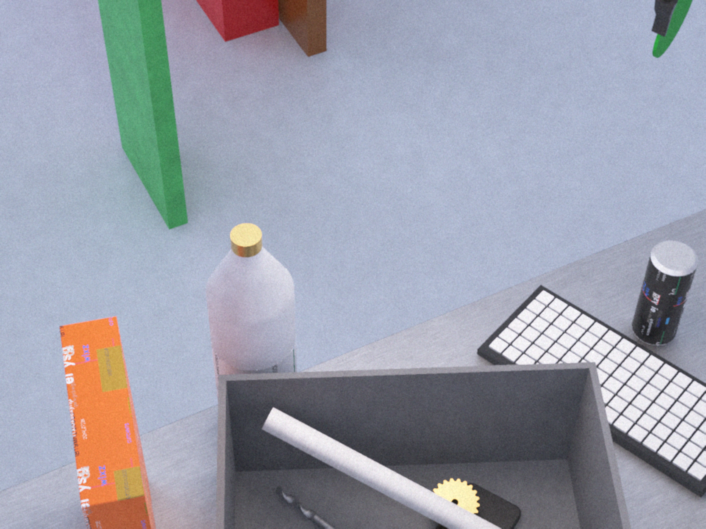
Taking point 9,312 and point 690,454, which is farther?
point 9,312

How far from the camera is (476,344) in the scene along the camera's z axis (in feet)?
5.150

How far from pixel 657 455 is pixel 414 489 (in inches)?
11.91

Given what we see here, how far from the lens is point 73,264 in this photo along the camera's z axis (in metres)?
2.669

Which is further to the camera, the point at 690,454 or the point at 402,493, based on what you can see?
the point at 690,454

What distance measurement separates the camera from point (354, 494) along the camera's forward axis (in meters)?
1.429

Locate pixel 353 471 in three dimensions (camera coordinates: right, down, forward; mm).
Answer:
(0, 206, 1322)

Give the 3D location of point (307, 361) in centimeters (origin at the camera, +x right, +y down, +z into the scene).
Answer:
(-8.7, 18.3, 251.5)

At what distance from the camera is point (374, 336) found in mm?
2556

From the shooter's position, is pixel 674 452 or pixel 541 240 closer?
pixel 674 452

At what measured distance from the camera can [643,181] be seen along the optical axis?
2.845m

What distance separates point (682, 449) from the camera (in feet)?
4.784

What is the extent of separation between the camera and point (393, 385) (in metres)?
1.341

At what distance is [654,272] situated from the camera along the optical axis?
4.875 feet

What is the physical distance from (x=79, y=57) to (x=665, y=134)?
1353 mm

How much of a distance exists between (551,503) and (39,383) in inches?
51.98

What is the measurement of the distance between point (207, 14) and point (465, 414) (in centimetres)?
200.7

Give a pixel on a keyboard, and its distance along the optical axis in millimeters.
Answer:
(629, 380), 1516 millimeters
